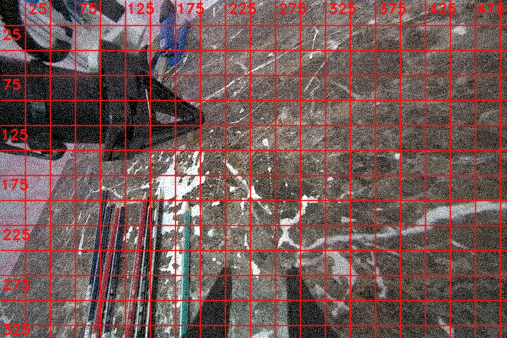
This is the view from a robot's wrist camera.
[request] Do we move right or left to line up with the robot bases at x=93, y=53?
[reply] Left
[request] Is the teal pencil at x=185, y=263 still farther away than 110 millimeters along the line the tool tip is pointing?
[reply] No
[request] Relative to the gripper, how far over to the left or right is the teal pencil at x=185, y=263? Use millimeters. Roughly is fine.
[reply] Left by 76 millimeters
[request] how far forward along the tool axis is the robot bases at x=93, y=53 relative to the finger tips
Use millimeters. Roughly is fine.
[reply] 119 millimeters
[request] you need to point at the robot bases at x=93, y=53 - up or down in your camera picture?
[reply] Up
